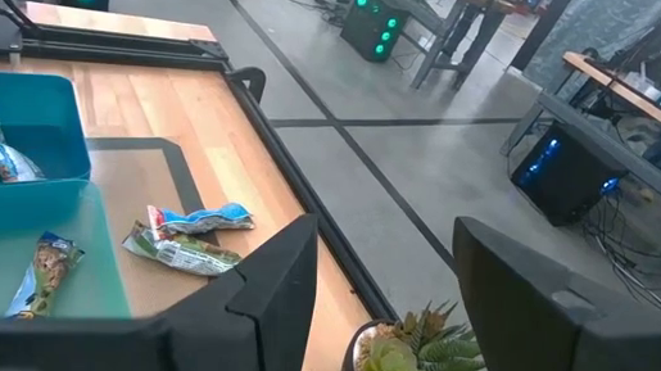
Please report the distance between the lens and the point at (x=333, y=143). Roughly is fine. Answer: 2.5 metres
Find the real distance, not the image one, between the point at (x=140, y=145) and the point at (x=362, y=134). Roughly is fine. Answer: 2.2 metres
Does the point at (x=286, y=140) or the point at (x=362, y=134) sit farther from the camera? Answer: the point at (x=362, y=134)
Roughly how far is the point at (x=431, y=69) from the point at (x=333, y=143) in the actual scene? Roughly is fine. Answer: 2.1 metres
Would the point at (x=140, y=145) be more than 0.23 metres from the camera in this shot? Answer: yes
Between the point at (x=286, y=140) and the point at (x=576, y=114), what's the distance? Roughly is fine. Answer: 2.1 metres
From the camera, how far is the point at (x=431, y=69)? Roughly is fine. Answer: 4.1 metres
